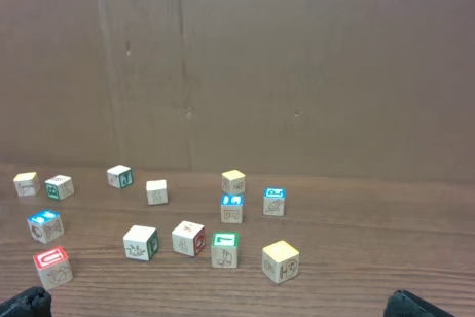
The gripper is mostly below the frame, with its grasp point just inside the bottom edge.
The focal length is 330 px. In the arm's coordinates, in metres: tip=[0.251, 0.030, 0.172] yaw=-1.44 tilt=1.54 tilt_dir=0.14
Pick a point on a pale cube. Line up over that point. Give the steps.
Pale cube: pixel (51, 260)
Spot straight below the gripper: below the picture
Error right in the picture ≈ -0.195 m
Error up in the picture ≈ 0.216 m
Picture right, in the arm's axes = (cos(yaw), sin(yaw)) = (cos(-1.44), sin(-1.44)) = (0.130, -0.991)
Picture up, in the arm's axes = (-sin(yaw), cos(yaw)) = (0.991, 0.130)
Move = error right · picture right + error up · picture up = -0.195 · (0.130, -0.991) + 0.216 · (0.991, 0.130) = (0.189, 0.221) m
New position = tip + move = (0.251, 0.030) + (0.189, 0.221) = (0.440, 0.251) m
Distance to move = √(0.189² + 0.221²) = 0.291 m
Lined up before moving (within 0.02 m)? 0.291 ≥ 0.02, so no
